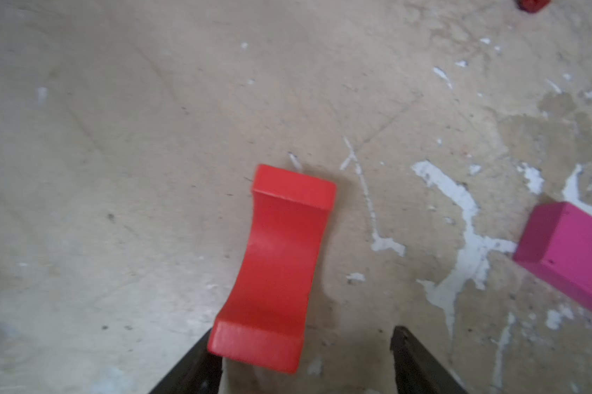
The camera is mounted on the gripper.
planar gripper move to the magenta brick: 11.6 cm to the right, then 2.4 cm up.
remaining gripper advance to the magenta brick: 1.3 cm.
